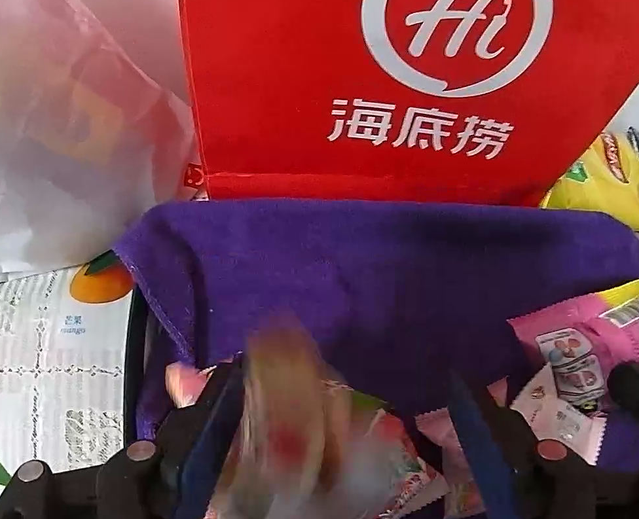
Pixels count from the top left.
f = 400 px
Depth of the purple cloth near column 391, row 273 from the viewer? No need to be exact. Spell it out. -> Twenty-four centimetres.
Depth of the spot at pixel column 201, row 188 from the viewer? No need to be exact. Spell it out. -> Twenty-six centimetres.
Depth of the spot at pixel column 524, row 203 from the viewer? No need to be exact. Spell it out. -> Twenty-four centimetres.
